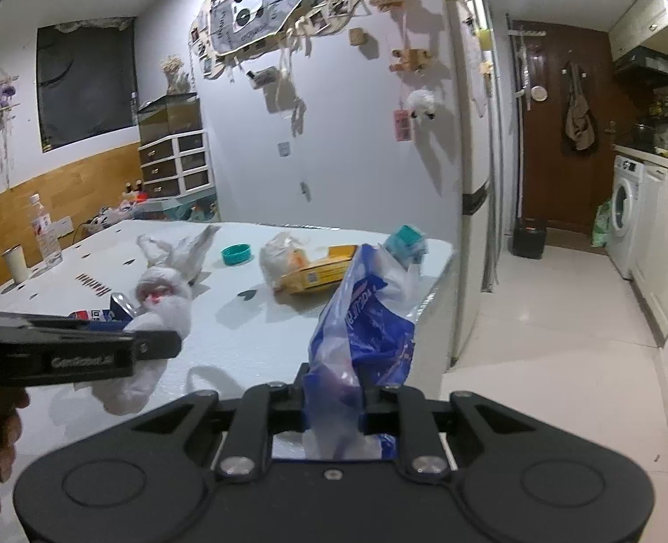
The surface at (466, 327) is farther from the camera than the surface at (83, 303) by 0.84 m.
In camera coordinates, the blue wrapper @ (364, 328) has a depth of 0.14 m.
From where the picture was taken, the surface at (182, 105) is about 1.27 m away.
In the comparison between the surface at (451, 275) and the surface at (66, 169), the closer to the camera is the surface at (451, 275).
